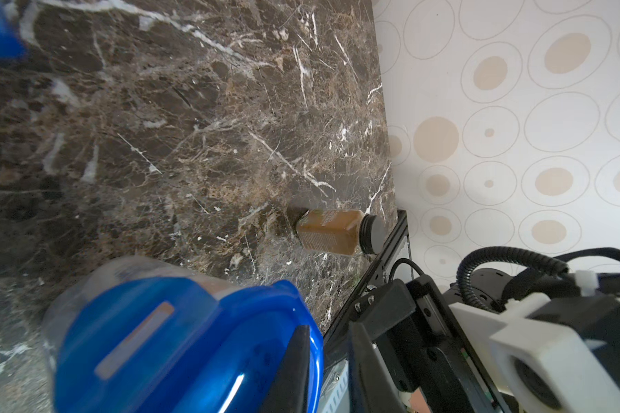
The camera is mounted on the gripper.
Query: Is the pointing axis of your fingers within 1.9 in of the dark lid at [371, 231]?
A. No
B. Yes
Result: A. No
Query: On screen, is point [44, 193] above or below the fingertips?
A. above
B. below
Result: A. above
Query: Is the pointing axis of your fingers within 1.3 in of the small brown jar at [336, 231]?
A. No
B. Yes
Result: A. No
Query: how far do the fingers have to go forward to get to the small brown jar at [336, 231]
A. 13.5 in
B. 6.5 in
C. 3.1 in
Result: B. 6.5 in
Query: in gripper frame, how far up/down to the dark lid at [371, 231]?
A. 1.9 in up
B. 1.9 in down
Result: B. 1.9 in down
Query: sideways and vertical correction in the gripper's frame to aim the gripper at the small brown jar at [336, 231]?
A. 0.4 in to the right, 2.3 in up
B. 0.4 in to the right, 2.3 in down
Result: B. 0.4 in to the right, 2.3 in down
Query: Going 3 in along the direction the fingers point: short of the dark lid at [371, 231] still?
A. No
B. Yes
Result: B. Yes
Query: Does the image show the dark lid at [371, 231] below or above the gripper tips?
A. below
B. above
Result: B. above
